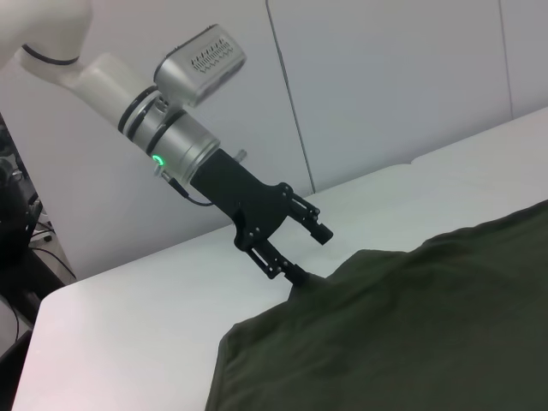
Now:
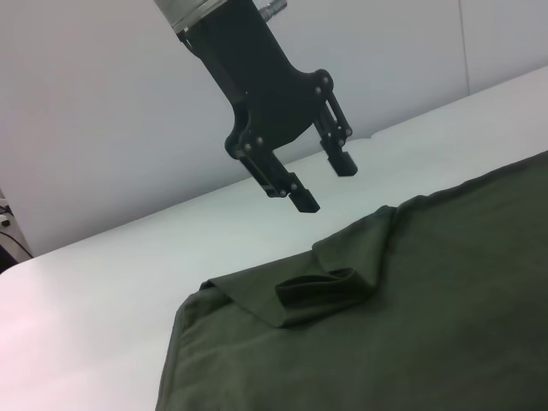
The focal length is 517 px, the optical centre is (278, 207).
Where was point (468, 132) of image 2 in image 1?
[514, 157]
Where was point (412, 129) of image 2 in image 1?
[454, 153]
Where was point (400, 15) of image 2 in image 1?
[441, 39]
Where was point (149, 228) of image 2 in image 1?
[189, 252]
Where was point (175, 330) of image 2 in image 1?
[218, 361]
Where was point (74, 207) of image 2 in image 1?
[117, 231]
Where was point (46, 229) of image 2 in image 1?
[90, 252]
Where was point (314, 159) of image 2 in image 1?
[353, 184]
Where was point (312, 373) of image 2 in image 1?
out of view
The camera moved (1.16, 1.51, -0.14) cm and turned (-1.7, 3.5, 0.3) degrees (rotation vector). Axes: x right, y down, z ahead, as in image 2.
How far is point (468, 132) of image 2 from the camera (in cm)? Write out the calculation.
In image 1: (514, 157)
Lens distortion: small
Without the rotation = (514, 157) rotated by (1.7, -3.5, -0.3) degrees = (477, 142)
Disparity in y = 142 - 132 = 10 px
Pixels from centre = 142 - 207 = -65 px
Depth = (focal length · move down - pixels from centre · move ahead) / disparity = (517 · 1.51 - (-65) · (-0.14)) / 10 = (780.67 - 9.1) / 10 = 771.57 / 10 = 77.2 cm
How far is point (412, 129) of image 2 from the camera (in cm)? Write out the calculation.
In image 1: (454, 153)
Lens distortion: small
Without the rotation = (454, 153) rotated by (1.7, -3.5, -0.3) degrees = (420, 138)
Disparity in y = 138 - 129 = 9 px, too small to triangulate
Depth by eye ≈ 84.8 cm
